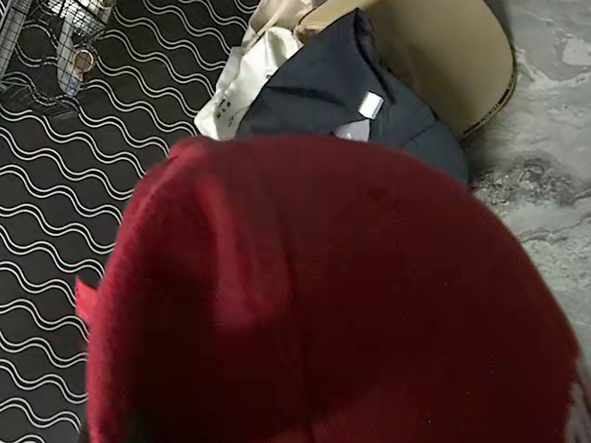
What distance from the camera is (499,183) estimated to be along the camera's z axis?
1.760 ft

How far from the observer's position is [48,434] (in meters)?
0.786

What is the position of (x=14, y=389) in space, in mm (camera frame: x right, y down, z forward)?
(-399, 231, 752)

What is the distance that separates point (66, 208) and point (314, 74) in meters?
0.432

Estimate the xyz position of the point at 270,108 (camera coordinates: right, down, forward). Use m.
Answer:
(-0.029, -0.113, 0.597)

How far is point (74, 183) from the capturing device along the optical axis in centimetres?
78.2

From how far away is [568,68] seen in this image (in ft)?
1.714

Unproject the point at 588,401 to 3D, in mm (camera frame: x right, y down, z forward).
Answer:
(54, 31, 139)

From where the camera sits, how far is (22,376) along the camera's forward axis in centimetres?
75.7

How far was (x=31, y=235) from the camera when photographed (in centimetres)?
74.7

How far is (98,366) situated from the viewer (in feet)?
0.297

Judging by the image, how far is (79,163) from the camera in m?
0.784

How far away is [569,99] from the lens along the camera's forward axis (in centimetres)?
51.3

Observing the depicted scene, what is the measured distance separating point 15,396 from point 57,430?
8.1cm
